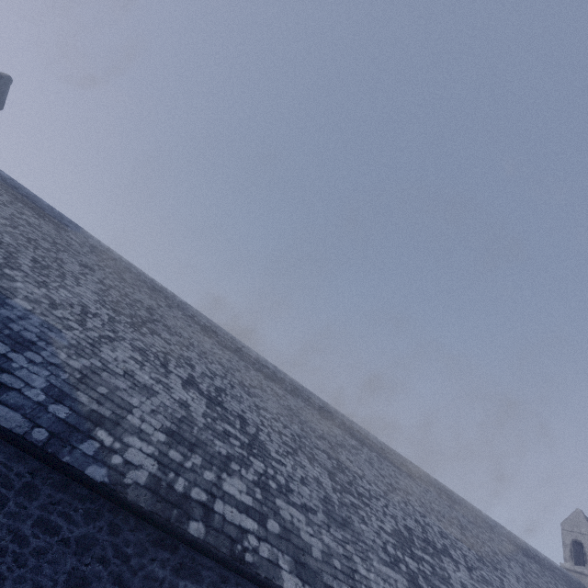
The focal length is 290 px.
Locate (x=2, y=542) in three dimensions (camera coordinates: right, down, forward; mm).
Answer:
(-4341, 3698, 4375)

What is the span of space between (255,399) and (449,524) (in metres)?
10.3

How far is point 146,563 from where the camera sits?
4969mm

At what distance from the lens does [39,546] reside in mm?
4520

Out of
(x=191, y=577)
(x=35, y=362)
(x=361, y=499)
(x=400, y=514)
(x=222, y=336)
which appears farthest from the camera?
(x=222, y=336)

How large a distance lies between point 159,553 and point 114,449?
195 centimetres

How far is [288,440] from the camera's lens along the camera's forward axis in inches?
394

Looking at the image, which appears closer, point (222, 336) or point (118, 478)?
point (118, 478)

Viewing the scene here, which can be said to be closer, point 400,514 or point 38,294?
point 38,294

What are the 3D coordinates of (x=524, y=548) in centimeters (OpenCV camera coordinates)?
(1252, 1388, 1600)

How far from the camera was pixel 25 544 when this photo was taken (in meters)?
4.46

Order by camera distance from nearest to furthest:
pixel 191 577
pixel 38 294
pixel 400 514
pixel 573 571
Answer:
pixel 191 577 → pixel 38 294 → pixel 400 514 → pixel 573 571

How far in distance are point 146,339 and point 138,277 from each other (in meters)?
4.66

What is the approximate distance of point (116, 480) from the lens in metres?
5.17

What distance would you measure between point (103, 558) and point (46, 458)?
1854mm

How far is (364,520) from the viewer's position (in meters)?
8.97

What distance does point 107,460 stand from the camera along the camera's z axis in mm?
5348

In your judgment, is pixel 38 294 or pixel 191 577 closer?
pixel 191 577

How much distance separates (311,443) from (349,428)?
4.23 m

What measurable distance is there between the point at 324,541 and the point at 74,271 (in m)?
10.9

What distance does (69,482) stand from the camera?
195 inches

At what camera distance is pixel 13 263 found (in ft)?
26.5

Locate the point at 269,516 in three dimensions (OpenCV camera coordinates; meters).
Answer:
(-0.55, 5.06, 6.68)
